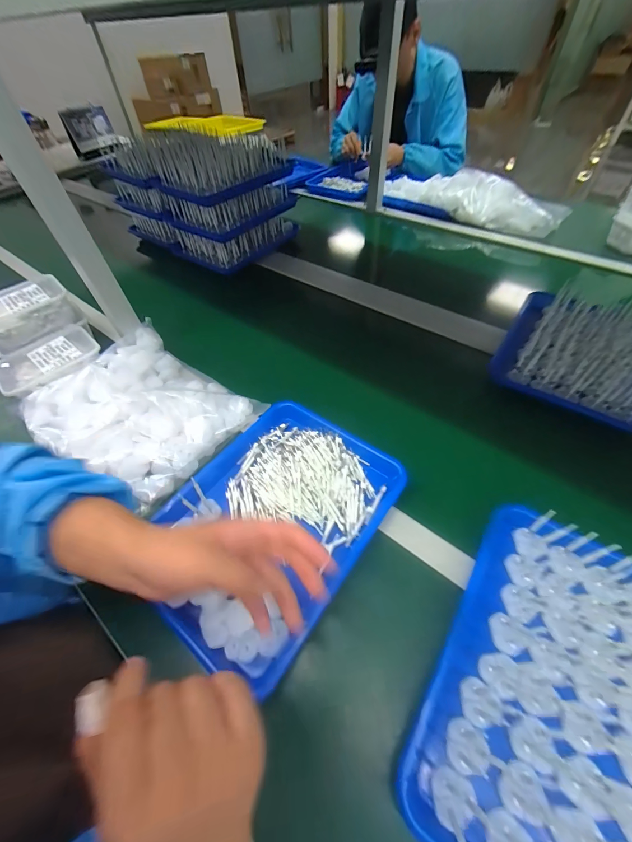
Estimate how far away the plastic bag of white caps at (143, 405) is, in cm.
53.2
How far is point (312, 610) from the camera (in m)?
0.425
